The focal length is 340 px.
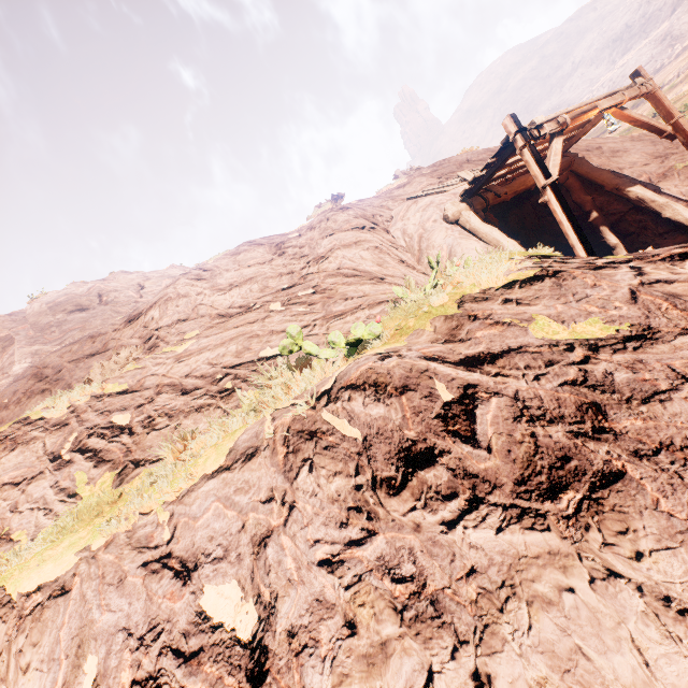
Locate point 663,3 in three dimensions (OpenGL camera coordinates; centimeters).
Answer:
(7153, 7610, -7694)

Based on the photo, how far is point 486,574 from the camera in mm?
1482

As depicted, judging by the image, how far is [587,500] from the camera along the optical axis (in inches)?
58.9

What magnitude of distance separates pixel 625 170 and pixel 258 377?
13691mm

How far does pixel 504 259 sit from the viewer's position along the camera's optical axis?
10.1ft

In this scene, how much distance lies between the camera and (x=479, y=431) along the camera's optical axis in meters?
1.86

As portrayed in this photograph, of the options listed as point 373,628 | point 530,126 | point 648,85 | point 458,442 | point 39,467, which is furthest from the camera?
point 648,85

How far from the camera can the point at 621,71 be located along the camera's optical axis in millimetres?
74812

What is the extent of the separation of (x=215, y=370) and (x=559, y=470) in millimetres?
5346

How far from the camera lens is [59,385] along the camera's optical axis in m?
9.23

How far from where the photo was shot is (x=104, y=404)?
19.6ft

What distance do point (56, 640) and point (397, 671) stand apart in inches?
76.3

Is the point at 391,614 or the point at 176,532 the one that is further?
the point at 176,532

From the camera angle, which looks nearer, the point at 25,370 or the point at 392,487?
the point at 392,487

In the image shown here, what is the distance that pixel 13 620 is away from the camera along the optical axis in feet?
6.77

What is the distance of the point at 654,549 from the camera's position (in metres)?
1.29

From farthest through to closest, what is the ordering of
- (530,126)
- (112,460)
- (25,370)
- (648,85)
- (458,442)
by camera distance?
(25,370), (648,85), (530,126), (112,460), (458,442)

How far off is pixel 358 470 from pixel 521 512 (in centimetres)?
85

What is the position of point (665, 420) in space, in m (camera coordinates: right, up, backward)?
(1.46, -0.35, -1.56)

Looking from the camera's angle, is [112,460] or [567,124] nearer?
[112,460]

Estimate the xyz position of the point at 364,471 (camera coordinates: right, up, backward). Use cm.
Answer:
(12, -74, -200)

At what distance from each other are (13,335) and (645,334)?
118ft

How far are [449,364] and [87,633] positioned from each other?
2540 mm
